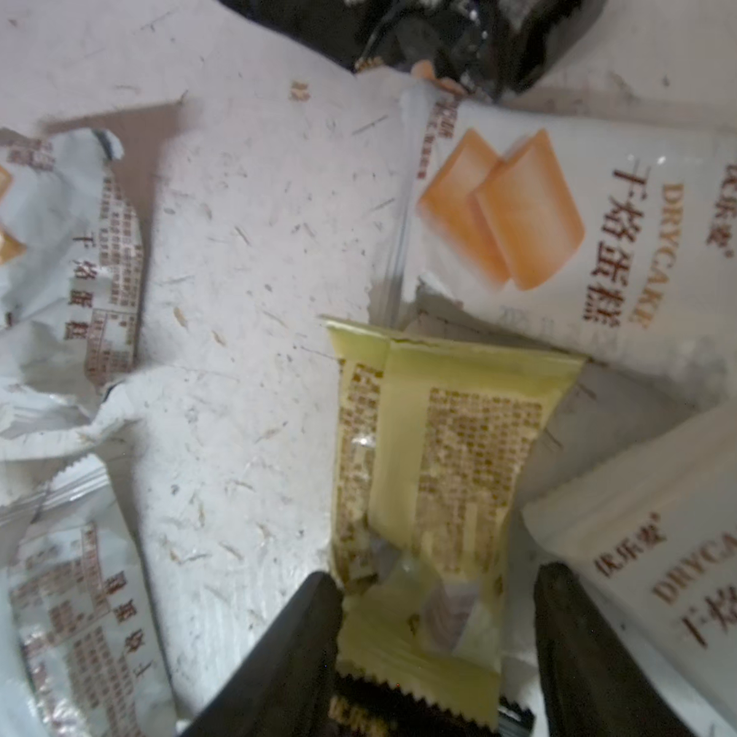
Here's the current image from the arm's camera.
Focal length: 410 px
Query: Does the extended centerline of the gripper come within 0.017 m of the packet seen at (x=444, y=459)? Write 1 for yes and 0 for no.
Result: 0
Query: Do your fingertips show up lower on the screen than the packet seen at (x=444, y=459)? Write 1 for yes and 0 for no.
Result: 1
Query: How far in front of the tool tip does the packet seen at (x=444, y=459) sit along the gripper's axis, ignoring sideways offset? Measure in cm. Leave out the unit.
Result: 0.9
